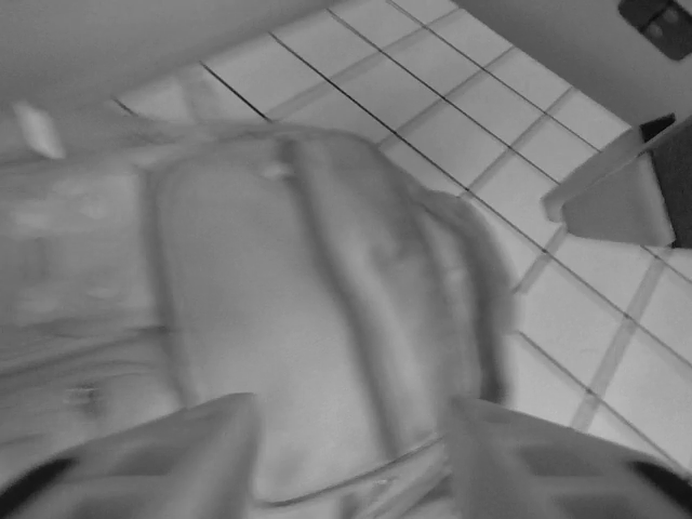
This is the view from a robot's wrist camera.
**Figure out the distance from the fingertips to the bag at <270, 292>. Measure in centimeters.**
~16.1 cm.

